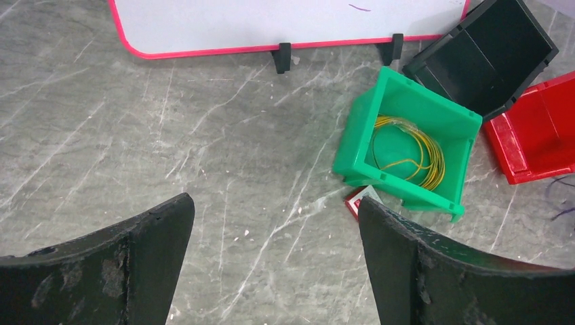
In a 1x2 grid whose cells are indexed by decreasing x, which cell contains the yellow coil, column 1 or column 0?
Answer:
column 0
To slide the yellow coil to the horizontal centre of the photo, which way should it move, left or right?
Answer:
left
Would it be wrong to say the glossy plastic green bin seen at x=398, y=98 is in the left half of the picture?
Answer:
yes
If this image were displayed normally, would the glossy plastic green bin seen at x=398, y=98 show up on the right or left half?
Answer:
right
